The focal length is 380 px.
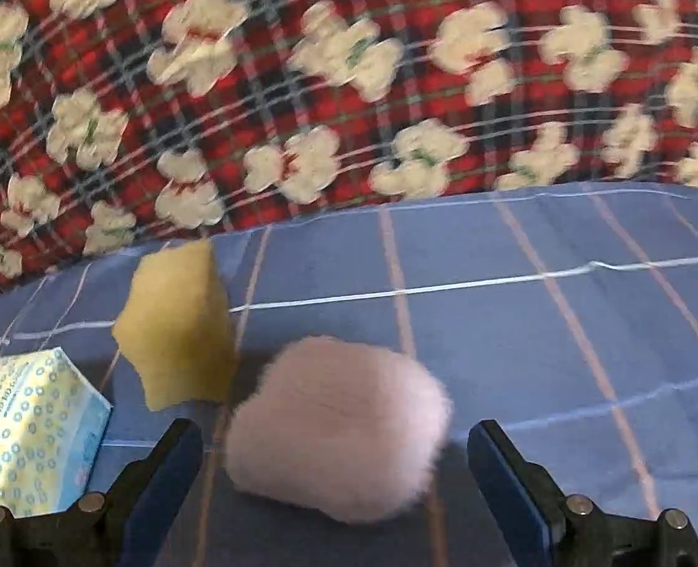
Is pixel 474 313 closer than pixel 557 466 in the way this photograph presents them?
No

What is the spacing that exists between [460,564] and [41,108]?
0.377 meters

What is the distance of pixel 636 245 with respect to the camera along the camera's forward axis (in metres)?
0.220

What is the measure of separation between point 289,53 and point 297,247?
5.50 inches

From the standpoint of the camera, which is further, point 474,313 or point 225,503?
point 474,313

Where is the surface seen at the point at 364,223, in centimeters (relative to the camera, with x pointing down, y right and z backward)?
(-4.4, 1.1, -28.0)

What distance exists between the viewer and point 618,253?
21.6 centimetres

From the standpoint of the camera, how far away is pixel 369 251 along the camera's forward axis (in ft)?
0.829

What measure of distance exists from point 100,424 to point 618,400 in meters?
0.258

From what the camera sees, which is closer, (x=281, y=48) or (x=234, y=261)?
(x=281, y=48)

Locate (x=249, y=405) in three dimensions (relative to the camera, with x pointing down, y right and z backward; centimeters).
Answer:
(4.5, -3.7, -13.4)

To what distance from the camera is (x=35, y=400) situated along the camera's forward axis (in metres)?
0.120

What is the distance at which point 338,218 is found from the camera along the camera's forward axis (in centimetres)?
29.0

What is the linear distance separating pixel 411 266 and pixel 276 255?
95 mm

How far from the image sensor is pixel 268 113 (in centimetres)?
25.2

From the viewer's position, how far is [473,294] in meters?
0.208

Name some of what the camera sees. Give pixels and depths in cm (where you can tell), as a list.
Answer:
- yellow sponge block [181, 327]: 14.2 cm
- tissue pack [13, 445]
- fluffy pink puff [339, 430]: 11.9 cm

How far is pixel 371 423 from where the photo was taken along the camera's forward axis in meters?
0.118
